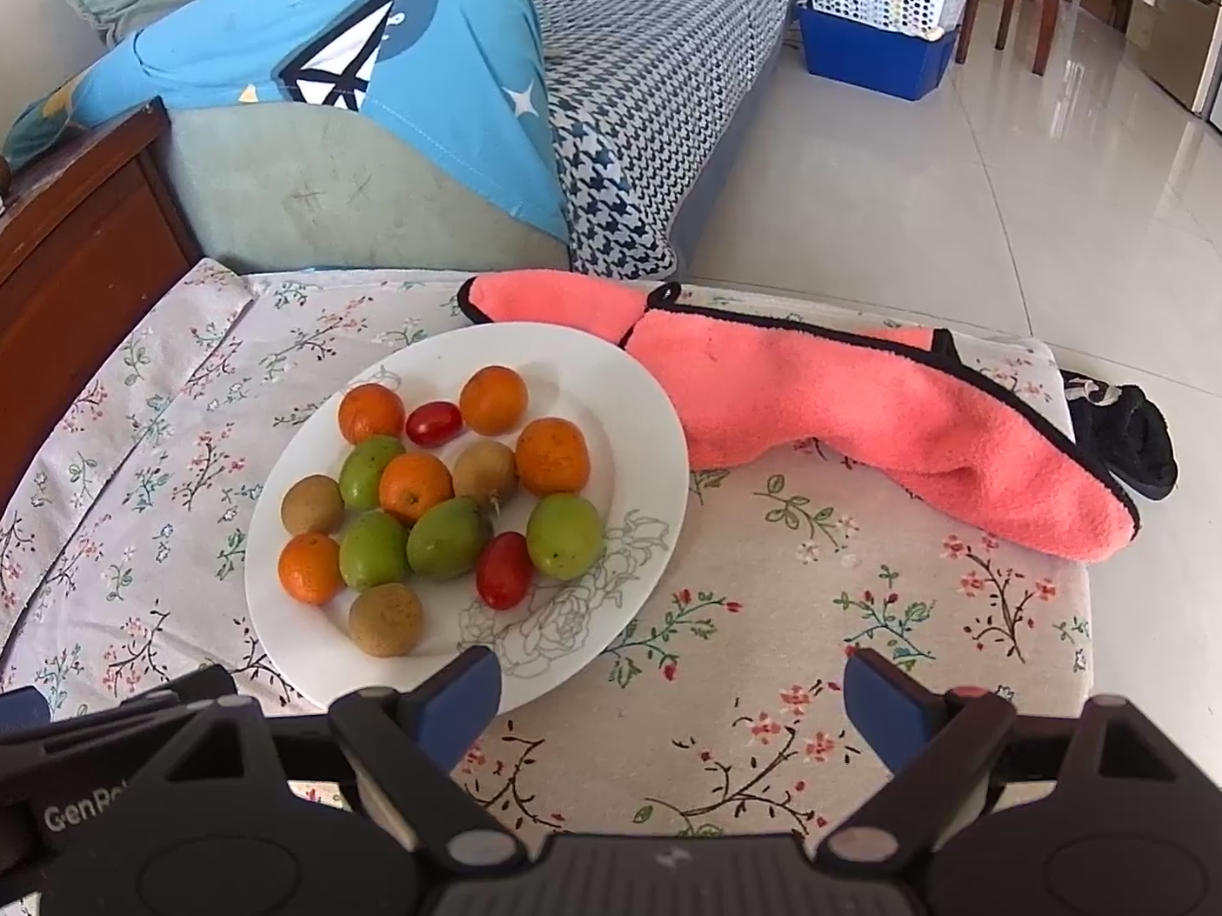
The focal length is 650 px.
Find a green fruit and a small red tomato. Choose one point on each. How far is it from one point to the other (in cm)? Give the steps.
Green fruit: at (566, 526), depth ≈ 22.9 cm
Small red tomato: at (504, 565), depth ≈ 23.1 cm
Difference across the image ≈ 2.8 cm
Depth difference = 23.1 - 22.9 = 0.2 cm
Straight-line distance = √(difference across the image² + depth difference²) = √(2.8² + 0.2²) = 2.8 cm
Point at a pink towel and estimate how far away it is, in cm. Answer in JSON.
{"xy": [895, 400], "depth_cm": 24.7}
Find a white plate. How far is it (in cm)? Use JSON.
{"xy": [585, 381], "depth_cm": 29.4}
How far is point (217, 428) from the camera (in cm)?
32.1
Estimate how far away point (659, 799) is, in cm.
20.4
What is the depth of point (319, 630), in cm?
23.4
